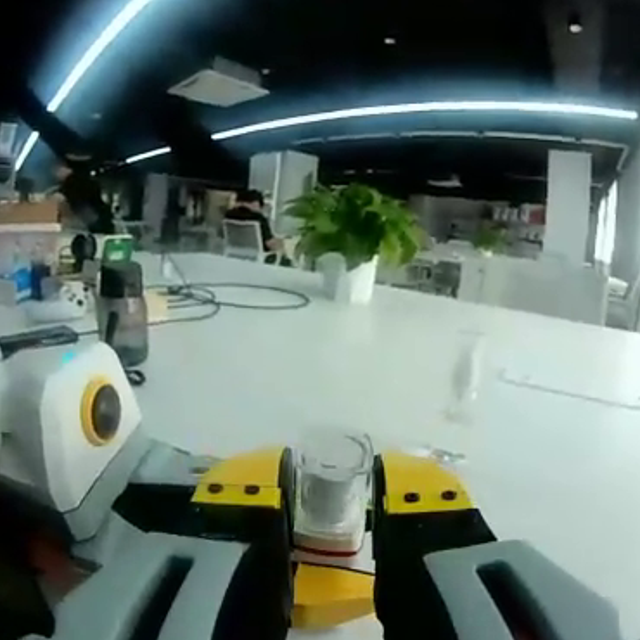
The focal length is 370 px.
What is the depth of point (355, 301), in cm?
101.1
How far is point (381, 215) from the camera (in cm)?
89.3
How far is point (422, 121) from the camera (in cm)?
430.3
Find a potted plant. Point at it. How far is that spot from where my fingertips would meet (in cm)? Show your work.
Where the fingertips would meet: pixel (374, 428), depth ≈ 12.8 cm
Potted plant: pixel (353, 227), depth ≈ 89.2 cm
Forward = object depth − fingertip depth = 89.2 − 12.8 = 76.4 cm
Right of the fingertips ≈ 1.2 cm
Down from the fingertips ≈ -17.9 cm
Distance = √(forward² + right² + down²) = √(76.4² + 1.2² + (-17.9)²) = 78.5 cm
